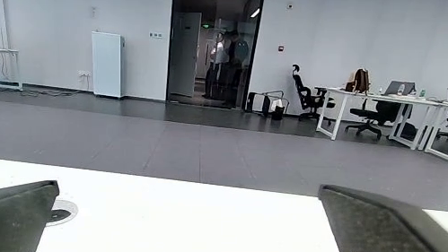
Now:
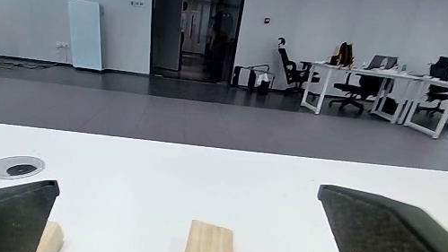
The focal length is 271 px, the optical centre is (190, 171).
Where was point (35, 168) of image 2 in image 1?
[69, 213]
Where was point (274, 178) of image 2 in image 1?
[304, 224]
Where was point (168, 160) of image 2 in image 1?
[195, 203]
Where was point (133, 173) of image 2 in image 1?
[162, 218]
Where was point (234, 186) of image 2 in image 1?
[265, 234]
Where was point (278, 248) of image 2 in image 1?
out of view
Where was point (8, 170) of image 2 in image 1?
hidden
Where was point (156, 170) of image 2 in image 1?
[185, 215]
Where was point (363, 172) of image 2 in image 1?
hidden
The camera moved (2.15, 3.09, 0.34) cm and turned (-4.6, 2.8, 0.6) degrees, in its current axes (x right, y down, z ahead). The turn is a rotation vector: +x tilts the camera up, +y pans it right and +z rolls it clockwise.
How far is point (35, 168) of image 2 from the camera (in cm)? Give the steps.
Match in image 1: (69, 213)
Lens distortion: small
Corrected for the turn = (69, 213) rotated by (4.6, -2.8, -0.6) degrees = (54, 193)
Parallax in y = 193 - 168 = 25 px
Pixels from centre = 193 - 171 = 22 px
Depth = (focal length × move down - pixels from centre × move ahead) / parallax = (271 × 3.09 - 22 × 0.34) / 25 = (837.39 - 7.48) / 25 = 829.91 / 25 = 33.2 cm
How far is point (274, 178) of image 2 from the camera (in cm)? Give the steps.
Match in image 1: (304, 224)
Lens distortion: small
Corrected for the turn = (304, 224) rotated by (4.6, -2.8, -0.6) degrees = (288, 200)
Parallax in y = 200 - 178 = 22 px
Pixels from centre = 200 - 171 = 29 px
Depth = (focal length × move down - pixels from centre × move ahead) / parallax = (271 × 3.09 - 29 × 0.34) / 22 = (837.39 - 9.86) / 22 = 827.53 / 22 = 37.6 cm
